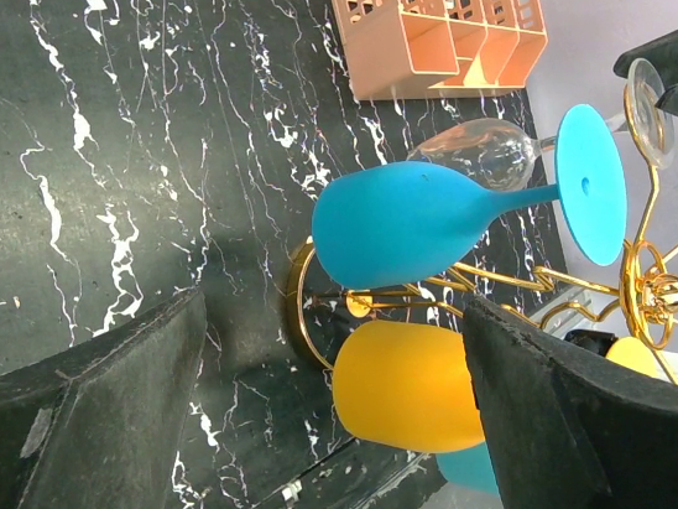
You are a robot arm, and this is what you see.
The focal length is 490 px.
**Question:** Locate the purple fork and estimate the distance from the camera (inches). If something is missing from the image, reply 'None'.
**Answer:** None

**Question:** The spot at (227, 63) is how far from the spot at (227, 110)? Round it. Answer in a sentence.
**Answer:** Taking depth into account, the spot at (227, 110) and the spot at (227, 63) are 2 inches apart.

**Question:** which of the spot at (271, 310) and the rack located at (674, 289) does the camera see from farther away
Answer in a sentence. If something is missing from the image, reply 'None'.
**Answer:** For the spot at (271, 310) versus the rack located at (674, 289), the deeper object is the spot at (271, 310).

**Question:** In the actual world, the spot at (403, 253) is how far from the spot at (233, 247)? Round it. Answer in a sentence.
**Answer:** A string stretched from the spot at (403, 253) to the spot at (233, 247) would measure 8 inches.

